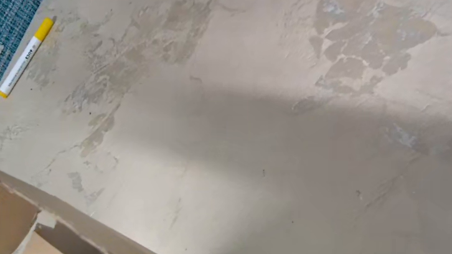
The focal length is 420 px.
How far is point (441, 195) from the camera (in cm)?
26.4
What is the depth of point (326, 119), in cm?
33.1
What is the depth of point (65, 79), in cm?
59.1
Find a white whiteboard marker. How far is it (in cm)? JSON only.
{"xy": [48, 22], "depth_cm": 68.2}
